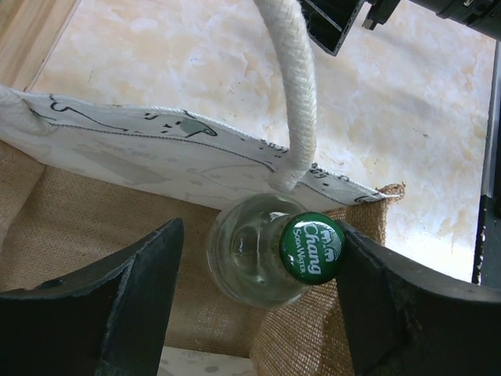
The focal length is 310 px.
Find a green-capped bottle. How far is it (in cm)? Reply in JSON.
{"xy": [274, 248], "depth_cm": 11.8}
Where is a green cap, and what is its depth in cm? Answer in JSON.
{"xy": [311, 239], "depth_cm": 11.2}
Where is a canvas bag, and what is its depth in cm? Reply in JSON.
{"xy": [59, 211], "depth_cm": 24.0}
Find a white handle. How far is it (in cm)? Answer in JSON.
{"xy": [282, 16], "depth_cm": 7.4}
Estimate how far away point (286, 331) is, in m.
0.178
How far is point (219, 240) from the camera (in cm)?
16.7
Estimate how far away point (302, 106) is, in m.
0.092
